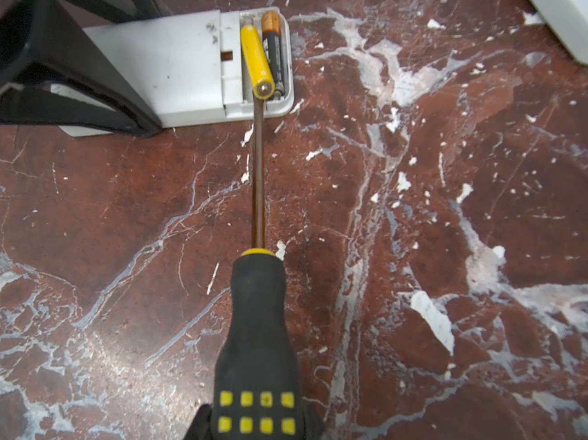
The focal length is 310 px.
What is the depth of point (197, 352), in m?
0.145
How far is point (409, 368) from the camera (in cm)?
13.4
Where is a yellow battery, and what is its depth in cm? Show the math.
Location: (256, 60)
Opposite edges: (246, 26), (266, 99)
Size in the image = √((266 - 246)² + (99 - 26)²) = 76 px
True size ≈ 3.9 cm
Distance from the camera = focal length × true size / size in the image = 310 × 3.9 / 76 = 15.9 cm
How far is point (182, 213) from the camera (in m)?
0.159
